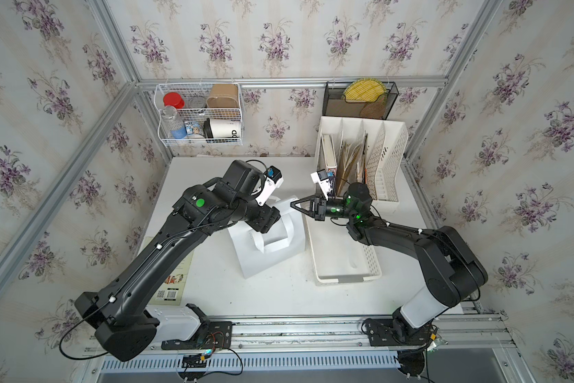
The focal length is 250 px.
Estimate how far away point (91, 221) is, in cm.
76.9
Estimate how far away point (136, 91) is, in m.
0.937
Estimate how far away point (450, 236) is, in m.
0.492
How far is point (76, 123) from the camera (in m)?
0.710
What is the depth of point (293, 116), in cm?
111.7
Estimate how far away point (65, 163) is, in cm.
66.8
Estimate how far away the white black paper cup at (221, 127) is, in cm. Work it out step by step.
Edge pixels: (202, 127), (240, 127)
Real size ~ 13.7 cm
Size in pixels = 240 - 202 = 38 px
Depth = focal length * real size / size in pixels = 250 * 13.7 / 38 = 90.1 cm
